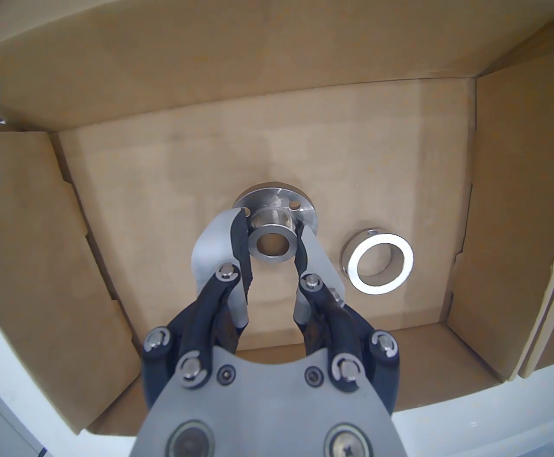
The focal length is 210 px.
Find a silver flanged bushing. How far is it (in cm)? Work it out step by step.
Position in the image: (275, 207)
Endpoints: (265, 183), (291, 257)
Size in pixels = √((291 - 265)² + (257 - 183)²) = 78 px
Physical size ≈ 4.8 cm
Depth = focal length · physical size / size in pixels = 210 · 4.8 / 78 = 12.9 cm
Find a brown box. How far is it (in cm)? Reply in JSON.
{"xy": [150, 111], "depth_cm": 13.0}
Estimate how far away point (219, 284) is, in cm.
8.2
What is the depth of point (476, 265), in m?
0.149
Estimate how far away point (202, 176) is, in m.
0.144
